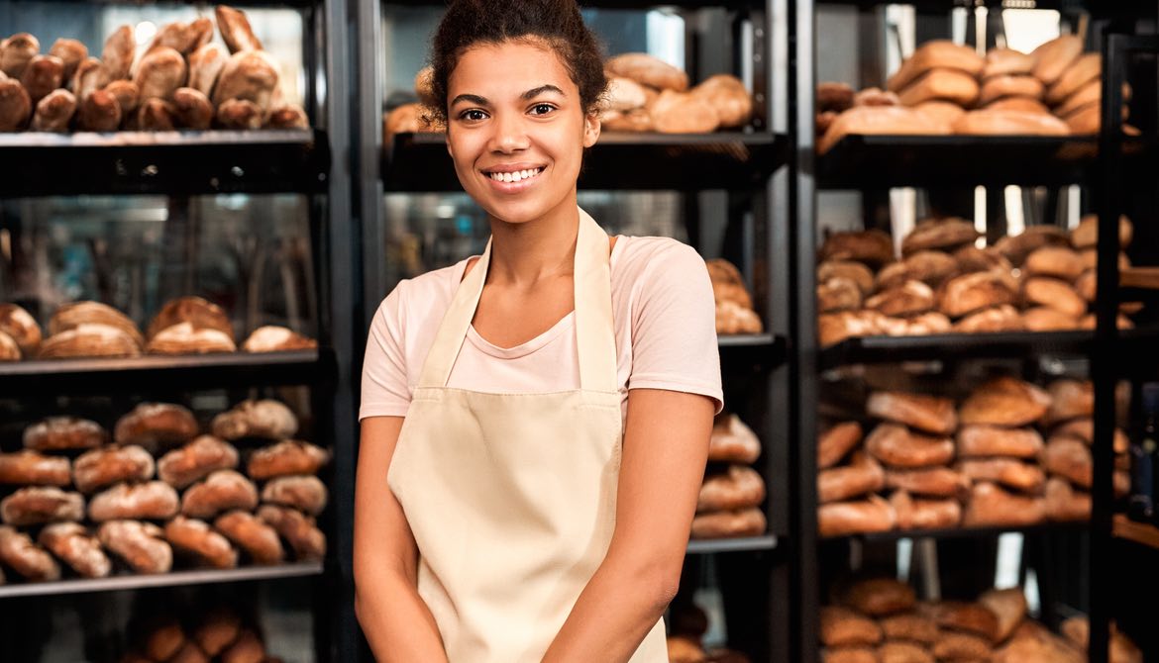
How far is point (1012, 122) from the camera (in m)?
2.312
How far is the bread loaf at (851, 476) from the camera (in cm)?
230.9
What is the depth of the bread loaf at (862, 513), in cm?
226.6
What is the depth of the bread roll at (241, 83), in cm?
204.1
